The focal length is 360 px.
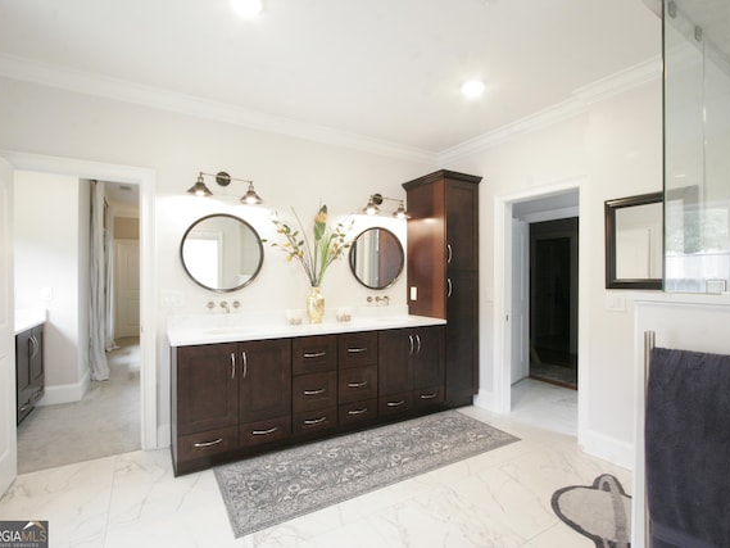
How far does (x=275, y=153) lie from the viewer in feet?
10.8

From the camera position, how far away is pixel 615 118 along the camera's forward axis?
260 centimetres

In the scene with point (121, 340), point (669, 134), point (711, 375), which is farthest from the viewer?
point (121, 340)

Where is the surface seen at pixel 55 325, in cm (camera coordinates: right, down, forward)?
(-319, 53, 387)

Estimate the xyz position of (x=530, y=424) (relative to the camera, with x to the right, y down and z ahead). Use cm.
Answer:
(151, 136, 324)

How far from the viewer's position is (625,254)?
2.56 m

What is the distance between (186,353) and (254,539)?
1.17m

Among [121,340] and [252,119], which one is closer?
[252,119]

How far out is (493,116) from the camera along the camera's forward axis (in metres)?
3.18

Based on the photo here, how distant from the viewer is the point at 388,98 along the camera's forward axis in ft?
9.42

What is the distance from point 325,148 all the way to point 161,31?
1.62 m

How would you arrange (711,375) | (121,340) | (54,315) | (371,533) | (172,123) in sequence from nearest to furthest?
(711,375) → (371,533) → (172,123) → (54,315) → (121,340)

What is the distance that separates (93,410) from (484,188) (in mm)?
4489

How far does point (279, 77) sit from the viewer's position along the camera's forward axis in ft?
8.55

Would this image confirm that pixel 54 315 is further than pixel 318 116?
Yes

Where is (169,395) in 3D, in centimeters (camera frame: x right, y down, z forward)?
(-151, 94, 286)

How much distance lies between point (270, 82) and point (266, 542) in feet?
9.42

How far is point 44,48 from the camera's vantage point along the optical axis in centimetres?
234

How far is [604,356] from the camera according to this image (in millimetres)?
2676

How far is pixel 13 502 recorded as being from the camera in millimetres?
2153

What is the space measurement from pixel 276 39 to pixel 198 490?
2.78 m

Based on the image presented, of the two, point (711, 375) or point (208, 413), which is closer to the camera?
point (711, 375)

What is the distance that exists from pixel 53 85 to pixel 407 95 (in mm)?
2503
